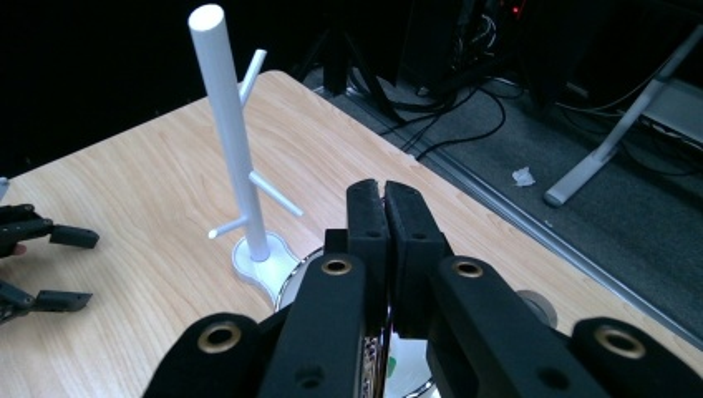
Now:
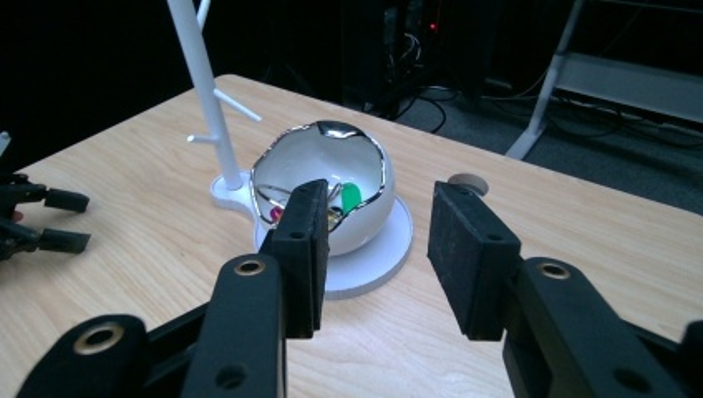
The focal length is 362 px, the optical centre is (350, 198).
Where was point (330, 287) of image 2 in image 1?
out of view
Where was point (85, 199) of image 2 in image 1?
[95, 237]
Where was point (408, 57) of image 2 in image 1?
[480, 42]
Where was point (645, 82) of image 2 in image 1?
out of view
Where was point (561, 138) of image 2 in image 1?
[630, 169]
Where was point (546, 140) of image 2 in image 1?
[612, 168]
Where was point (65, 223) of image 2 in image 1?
[71, 260]
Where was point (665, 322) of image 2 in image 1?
out of view
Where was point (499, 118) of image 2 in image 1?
[565, 131]
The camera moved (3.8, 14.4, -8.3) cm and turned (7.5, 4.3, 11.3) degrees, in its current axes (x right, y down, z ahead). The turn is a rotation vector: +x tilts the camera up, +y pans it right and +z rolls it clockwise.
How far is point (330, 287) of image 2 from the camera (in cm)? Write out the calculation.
Same point in image 1: out of view, so can't triangulate
Depth ~ 32.8 cm
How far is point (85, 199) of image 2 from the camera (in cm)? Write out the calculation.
Same point in image 1: (95, 237)
Lens distortion: small
Without the rotation = (95, 237) rotated by (-7.5, -4.3, -11.3) degrees = (61, 347)
Disparity in y = 347 - 199 = 148 px
Pixels from centre = 347 - 198 = 149 px
Depth = (focal length * move down - pixels from centre * move ahead) / disparity = (362 * 14.4 - 149 * (-8.3)) / 148 = (5212.8 - (-1236.7)) / 148 = 6449.5 / 148 = 43.6 cm
